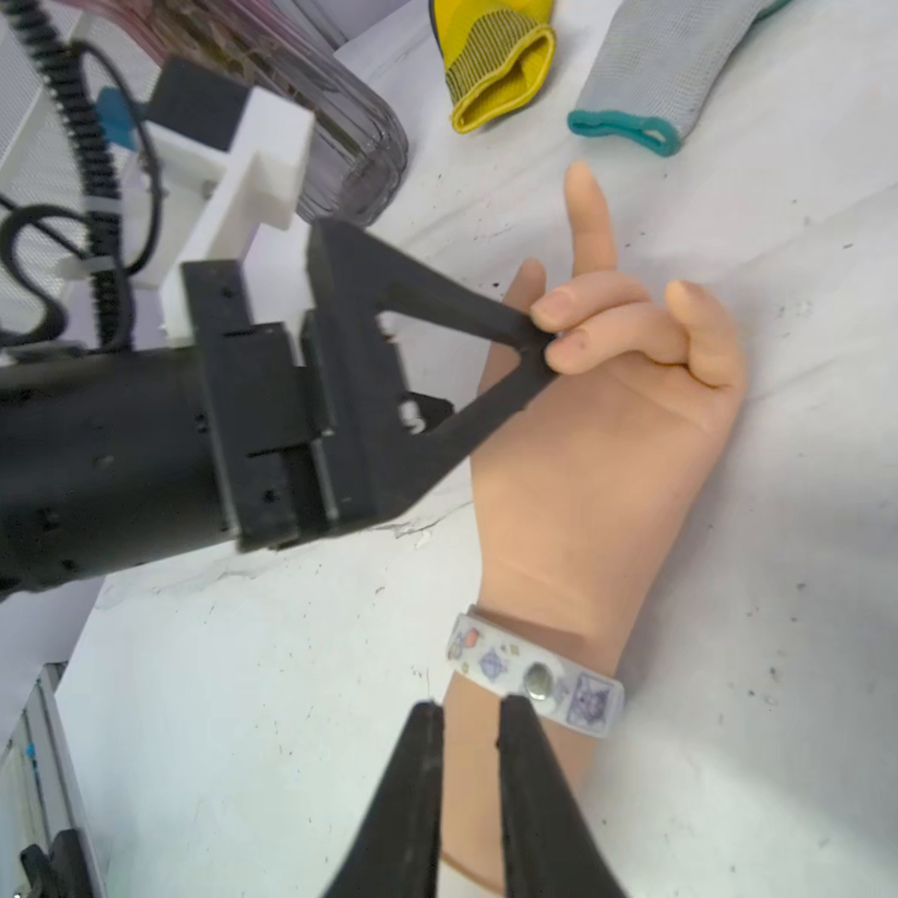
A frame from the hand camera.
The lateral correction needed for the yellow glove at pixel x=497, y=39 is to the right.
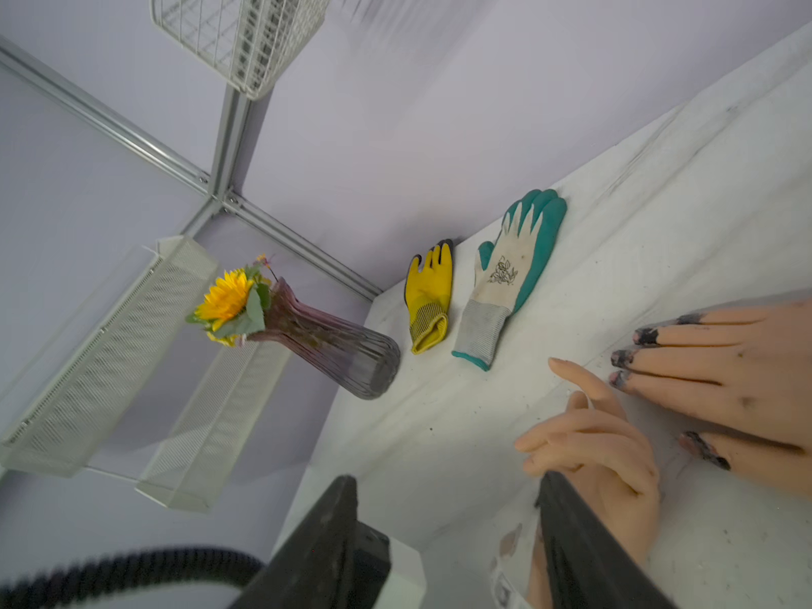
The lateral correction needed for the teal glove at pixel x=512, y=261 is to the right.
